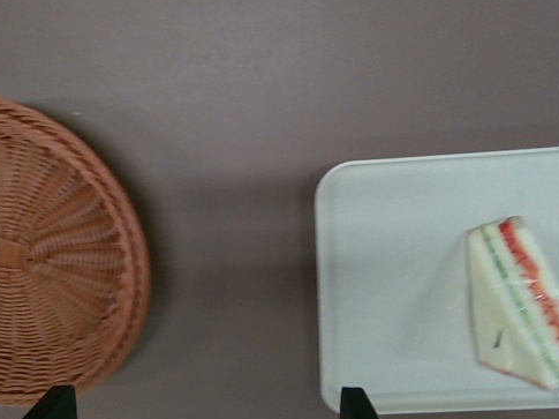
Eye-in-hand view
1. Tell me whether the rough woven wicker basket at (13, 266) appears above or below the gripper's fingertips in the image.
Above.
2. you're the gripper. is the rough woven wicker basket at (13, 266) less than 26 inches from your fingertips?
Yes.
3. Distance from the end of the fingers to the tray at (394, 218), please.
~12.0 inches.
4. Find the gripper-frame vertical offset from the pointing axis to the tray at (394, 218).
Up 1.5 inches.
